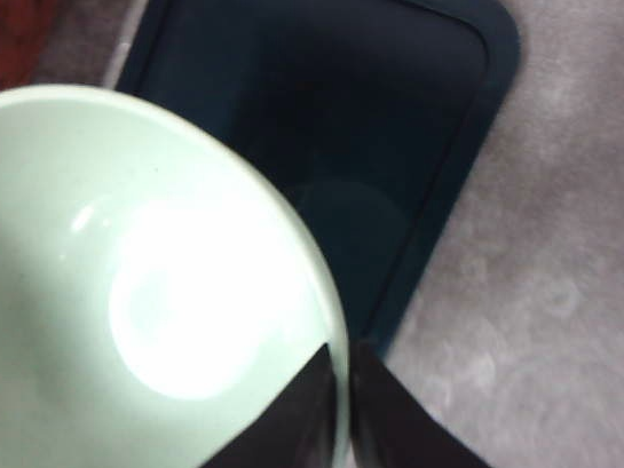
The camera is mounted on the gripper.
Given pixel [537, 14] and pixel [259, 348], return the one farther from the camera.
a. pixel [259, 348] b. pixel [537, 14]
b
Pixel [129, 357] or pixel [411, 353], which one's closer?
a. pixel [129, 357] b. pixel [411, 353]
a
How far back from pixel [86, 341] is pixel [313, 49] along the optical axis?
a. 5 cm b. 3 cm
a
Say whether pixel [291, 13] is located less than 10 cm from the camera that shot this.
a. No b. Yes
a
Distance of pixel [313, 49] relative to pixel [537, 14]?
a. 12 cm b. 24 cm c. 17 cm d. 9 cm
d
